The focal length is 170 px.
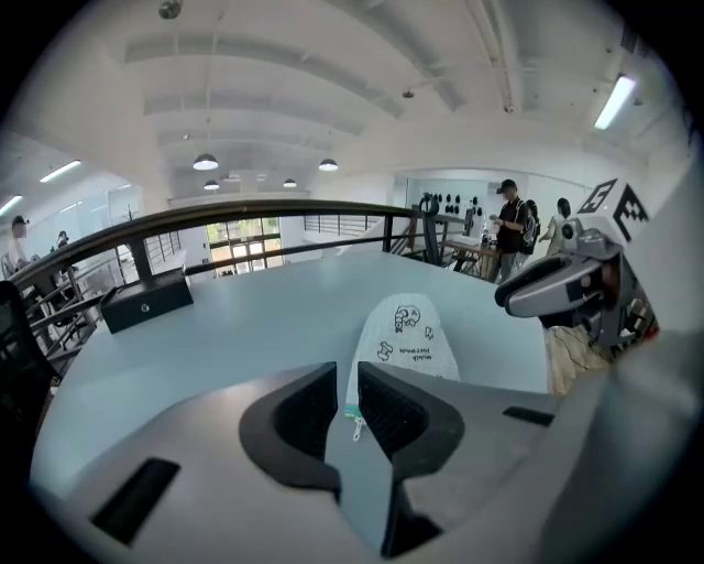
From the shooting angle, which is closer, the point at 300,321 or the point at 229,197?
the point at 300,321

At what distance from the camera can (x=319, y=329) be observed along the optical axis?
310 mm

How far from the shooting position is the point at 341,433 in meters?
0.143

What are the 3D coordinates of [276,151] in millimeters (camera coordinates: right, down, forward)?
(-2563, -4433, 4527)

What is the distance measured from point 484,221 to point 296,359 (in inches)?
222.21

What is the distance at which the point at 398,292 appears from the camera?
1.516ft

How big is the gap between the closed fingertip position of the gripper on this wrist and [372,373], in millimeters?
24

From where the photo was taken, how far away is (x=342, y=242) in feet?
3.320

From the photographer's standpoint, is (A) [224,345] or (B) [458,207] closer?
(A) [224,345]

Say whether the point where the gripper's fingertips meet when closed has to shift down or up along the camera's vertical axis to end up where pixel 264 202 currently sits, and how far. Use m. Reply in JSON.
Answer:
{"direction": "up", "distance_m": 0.393}

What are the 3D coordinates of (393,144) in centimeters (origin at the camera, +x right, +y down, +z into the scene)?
(115.9, -386.4, 385.2)

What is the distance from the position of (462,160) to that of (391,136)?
215.0cm

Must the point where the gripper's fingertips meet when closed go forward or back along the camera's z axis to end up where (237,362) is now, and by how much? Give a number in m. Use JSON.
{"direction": "forward", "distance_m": 0.109}

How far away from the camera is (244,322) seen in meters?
0.314

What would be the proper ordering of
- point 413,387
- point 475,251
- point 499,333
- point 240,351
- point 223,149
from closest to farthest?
point 413,387 < point 240,351 < point 499,333 < point 475,251 < point 223,149

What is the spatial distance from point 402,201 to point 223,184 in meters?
6.320

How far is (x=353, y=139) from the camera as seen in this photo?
14.895ft

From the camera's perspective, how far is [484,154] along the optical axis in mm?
2513

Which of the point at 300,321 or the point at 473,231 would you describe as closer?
the point at 300,321

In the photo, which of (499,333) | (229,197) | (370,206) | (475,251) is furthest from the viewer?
(229,197)

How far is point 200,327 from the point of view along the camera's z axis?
0.278 metres

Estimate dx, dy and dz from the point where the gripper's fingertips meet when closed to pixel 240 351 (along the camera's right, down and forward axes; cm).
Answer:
(-19.8, 6.6, 13.1)

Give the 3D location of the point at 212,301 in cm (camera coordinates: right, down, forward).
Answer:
(-38.2, 5.4, 37.8)

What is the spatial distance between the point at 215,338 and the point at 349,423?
285mm

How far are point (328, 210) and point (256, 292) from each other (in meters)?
0.600

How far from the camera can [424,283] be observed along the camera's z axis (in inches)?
20.78

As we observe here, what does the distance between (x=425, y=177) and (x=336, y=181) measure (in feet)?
10.195
